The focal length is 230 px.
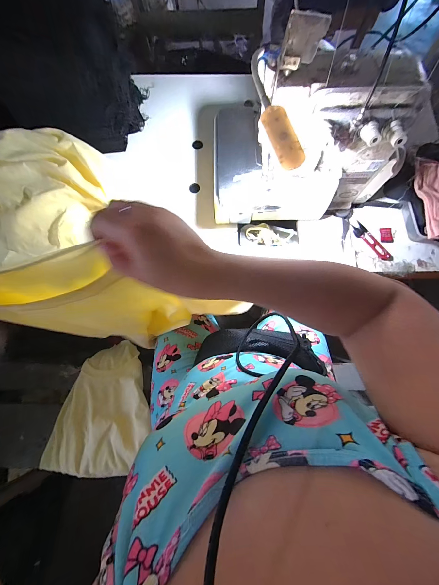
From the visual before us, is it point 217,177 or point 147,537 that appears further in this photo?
point 217,177

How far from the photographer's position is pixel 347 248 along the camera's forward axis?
0.479 m

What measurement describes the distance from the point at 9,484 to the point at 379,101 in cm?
139.9

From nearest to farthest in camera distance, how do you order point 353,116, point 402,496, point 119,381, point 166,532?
1. point 402,496
2. point 166,532
3. point 353,116
4. point 119,381

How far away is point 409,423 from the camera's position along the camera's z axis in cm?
17.6

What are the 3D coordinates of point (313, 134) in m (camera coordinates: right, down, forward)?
(0.138, -0.232, 0.337)

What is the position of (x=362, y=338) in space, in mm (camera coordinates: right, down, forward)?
(141, 45, 226)

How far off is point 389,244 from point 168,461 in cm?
55.3

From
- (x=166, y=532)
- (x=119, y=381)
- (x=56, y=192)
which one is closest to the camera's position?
(x=166, y=532)

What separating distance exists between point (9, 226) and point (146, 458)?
0.531 m

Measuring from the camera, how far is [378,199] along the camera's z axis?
1.691 ft

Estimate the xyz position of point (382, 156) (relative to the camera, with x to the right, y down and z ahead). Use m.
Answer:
(0.266, -0.222, 0.375)

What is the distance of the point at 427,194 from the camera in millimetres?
450

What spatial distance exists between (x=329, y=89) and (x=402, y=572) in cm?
44.2

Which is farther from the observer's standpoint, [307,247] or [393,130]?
[307,247]

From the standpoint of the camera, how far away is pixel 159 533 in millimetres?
170

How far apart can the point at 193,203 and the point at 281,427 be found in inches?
17.91

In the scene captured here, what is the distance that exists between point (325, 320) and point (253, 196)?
273mm

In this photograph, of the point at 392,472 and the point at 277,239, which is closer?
the point at 392,472

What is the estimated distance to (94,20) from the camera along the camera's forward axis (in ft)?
1.299

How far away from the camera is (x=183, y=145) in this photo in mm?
549

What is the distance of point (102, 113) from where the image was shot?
47.2 centimetres

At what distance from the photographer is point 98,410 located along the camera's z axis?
1.943 ft
